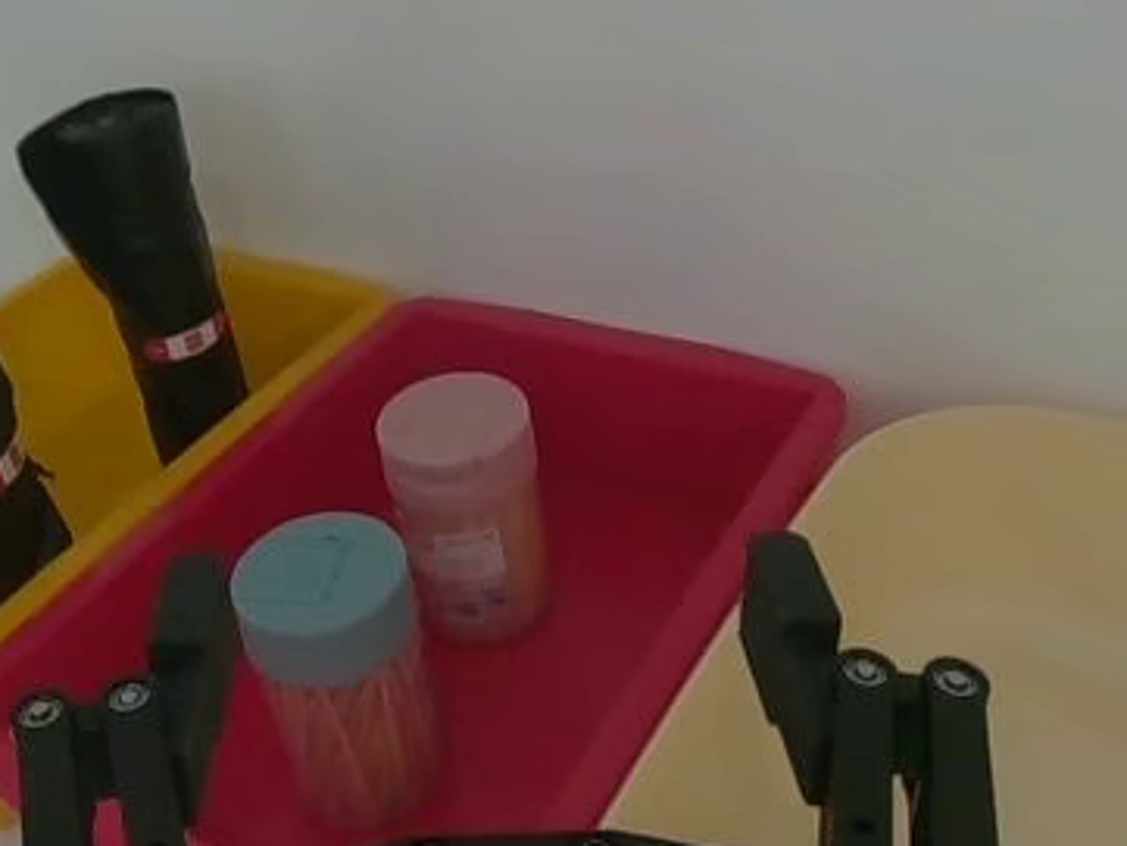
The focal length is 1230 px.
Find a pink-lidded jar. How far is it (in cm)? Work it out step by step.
Location: (457, 447)
Opposite edges: (443, 375), (496, 638)
Size in pixels = √((496 − 443)² + (638 − 375)²) = 268 px
True size ≈ 8.9 cm
Depth = focal length × true size / size in pixels = 1230 × 8.9 / 268 = 40.8 cm
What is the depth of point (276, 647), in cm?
32.3
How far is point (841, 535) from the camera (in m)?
0.350
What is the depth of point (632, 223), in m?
0.426
